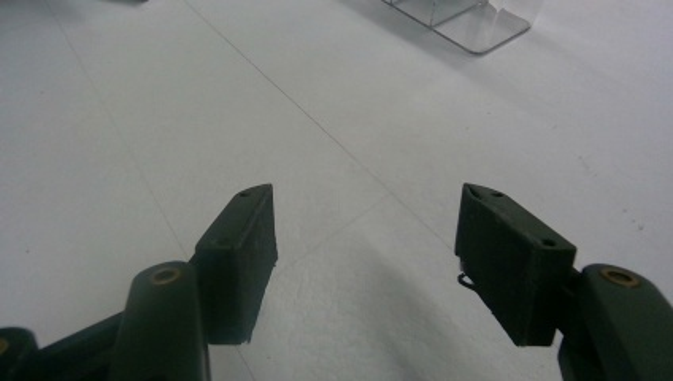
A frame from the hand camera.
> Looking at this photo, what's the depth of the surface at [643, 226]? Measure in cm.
15.0
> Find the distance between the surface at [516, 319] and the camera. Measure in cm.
7.5
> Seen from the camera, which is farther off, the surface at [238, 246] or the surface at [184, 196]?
surface at [184, 196]
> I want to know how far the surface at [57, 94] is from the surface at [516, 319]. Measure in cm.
28.0
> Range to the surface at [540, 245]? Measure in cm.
6.8
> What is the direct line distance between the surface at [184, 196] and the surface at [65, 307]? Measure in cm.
6.6
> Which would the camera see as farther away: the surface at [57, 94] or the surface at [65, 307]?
surface at [57, 94]
